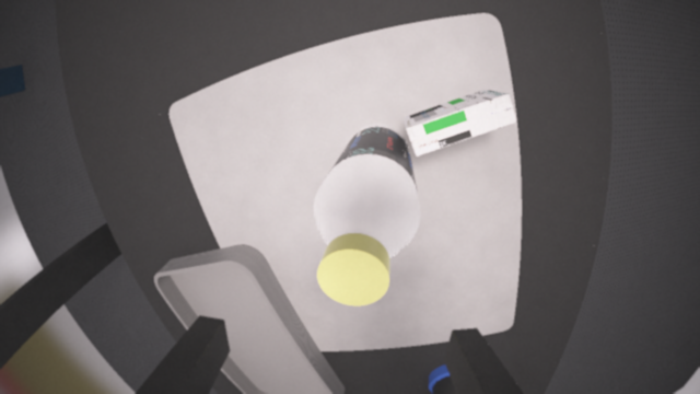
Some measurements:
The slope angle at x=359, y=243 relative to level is 90°.
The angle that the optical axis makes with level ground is 65°.
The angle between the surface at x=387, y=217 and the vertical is 26°.
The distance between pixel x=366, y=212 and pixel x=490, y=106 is 139 millimeters.
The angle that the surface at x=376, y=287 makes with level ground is 0°.
